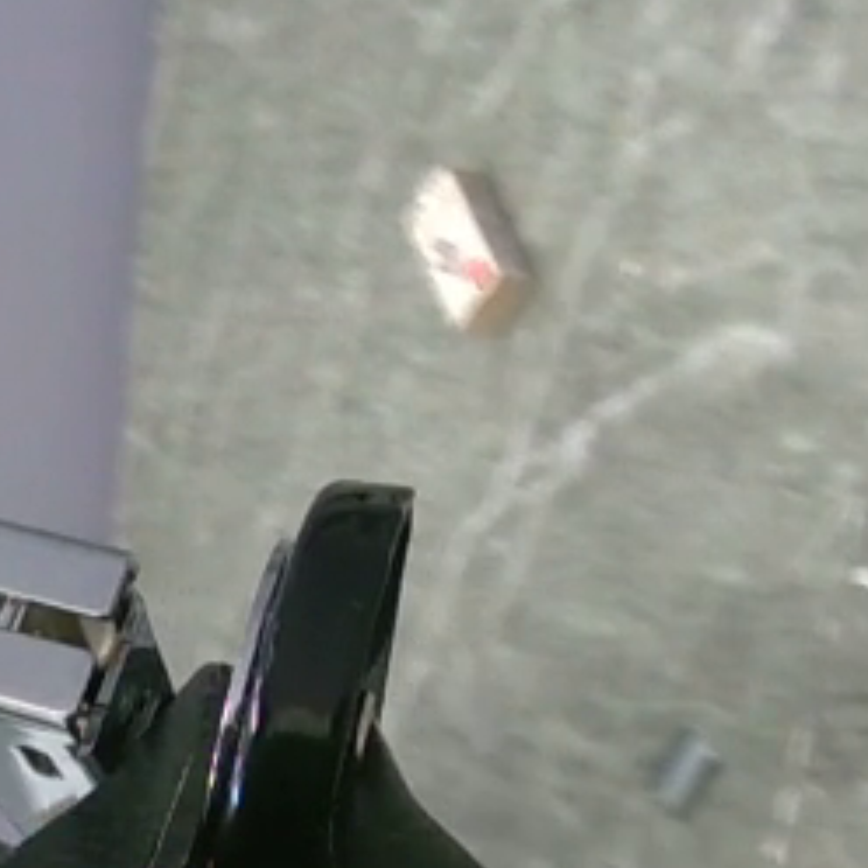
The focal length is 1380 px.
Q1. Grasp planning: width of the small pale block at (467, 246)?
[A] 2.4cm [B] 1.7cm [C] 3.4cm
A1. C

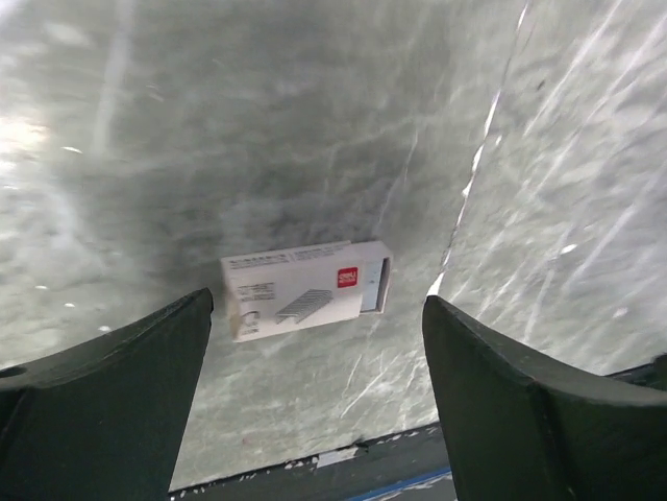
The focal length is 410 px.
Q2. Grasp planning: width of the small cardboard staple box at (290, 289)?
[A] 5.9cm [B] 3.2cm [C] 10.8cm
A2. B

